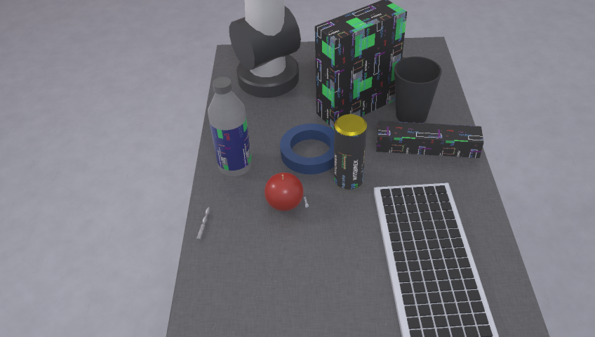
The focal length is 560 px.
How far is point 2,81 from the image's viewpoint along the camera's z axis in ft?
8.56

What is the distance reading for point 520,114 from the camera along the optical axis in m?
2.30

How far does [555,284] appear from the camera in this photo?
172.5 centimetres

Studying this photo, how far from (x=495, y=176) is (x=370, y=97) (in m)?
1.13

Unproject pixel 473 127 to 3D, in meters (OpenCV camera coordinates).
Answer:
(0.323, -0.076, 1.029)

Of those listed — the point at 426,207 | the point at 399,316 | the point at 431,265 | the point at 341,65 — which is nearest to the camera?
the point at 399,316

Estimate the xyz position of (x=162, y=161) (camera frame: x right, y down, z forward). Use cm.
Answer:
(-52.7, -2.9, 218.4)

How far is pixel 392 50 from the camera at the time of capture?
1057mm

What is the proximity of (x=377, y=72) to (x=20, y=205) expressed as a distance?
1.55m

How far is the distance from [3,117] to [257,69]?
5.654 feet

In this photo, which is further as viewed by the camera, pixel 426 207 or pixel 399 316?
pixel 426 207

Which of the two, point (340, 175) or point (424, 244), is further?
point (340, 175)

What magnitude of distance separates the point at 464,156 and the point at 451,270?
0.887 ft

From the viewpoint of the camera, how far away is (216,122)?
933 millimetres

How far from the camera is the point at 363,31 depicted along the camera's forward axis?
984 millimetres

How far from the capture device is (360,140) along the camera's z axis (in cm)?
90.4

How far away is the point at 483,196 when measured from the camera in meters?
0.96

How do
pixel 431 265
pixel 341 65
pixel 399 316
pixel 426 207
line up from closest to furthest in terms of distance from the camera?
1. pixel 399 316
2. pixel 431 265
3. pixel 426 207
4. pixel 341 65

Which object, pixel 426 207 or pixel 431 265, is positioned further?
pixel 426 207

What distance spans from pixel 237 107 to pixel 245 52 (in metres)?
0.23

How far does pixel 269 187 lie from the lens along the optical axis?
0.93 metres

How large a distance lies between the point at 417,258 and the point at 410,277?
3.5 cm

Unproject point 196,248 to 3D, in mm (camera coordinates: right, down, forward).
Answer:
(-165, 129, 907)
